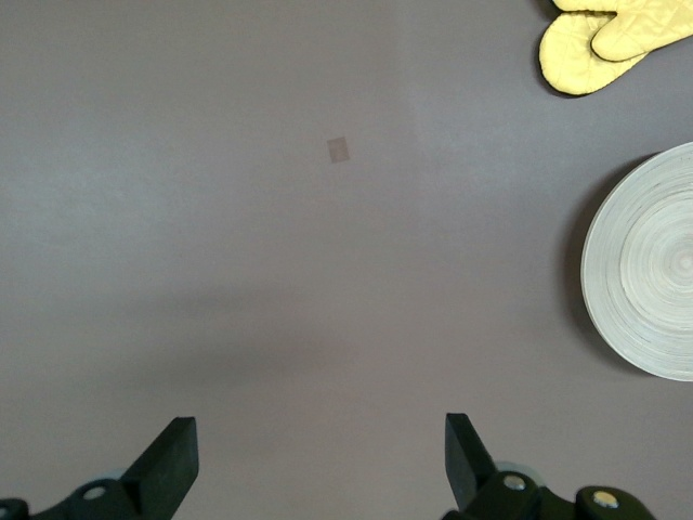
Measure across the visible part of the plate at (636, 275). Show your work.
Real size ≈ 24.6 cm
Opposite edges: (637, 167), (637, 365)
Size in pixels = 365 - 167 = 198 px
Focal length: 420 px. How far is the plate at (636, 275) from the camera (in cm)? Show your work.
Distance from the camera = focal length × real size / size in pixels = 420 × 24.6 / 198 = 52.2 cm
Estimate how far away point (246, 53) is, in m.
0.524
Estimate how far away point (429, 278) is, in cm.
55.4
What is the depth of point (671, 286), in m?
0.536
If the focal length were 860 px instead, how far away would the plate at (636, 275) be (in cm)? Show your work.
Distance from the camera = focal length × real size / size in pixels = 860 × 24.6 / 198 = 106.8 cm
